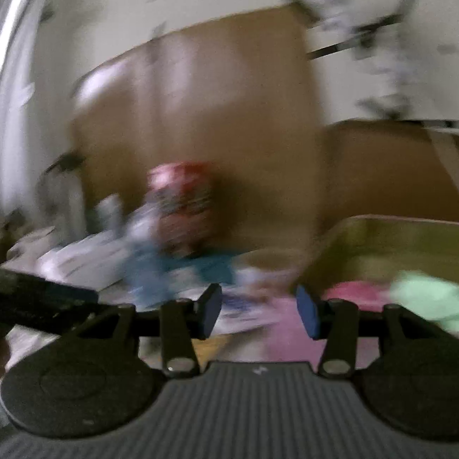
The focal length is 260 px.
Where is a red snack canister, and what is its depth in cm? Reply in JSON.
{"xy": [179, 187], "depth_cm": 47.2}
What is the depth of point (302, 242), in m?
0.540
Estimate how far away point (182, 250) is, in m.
0.496
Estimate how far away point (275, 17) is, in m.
0.431
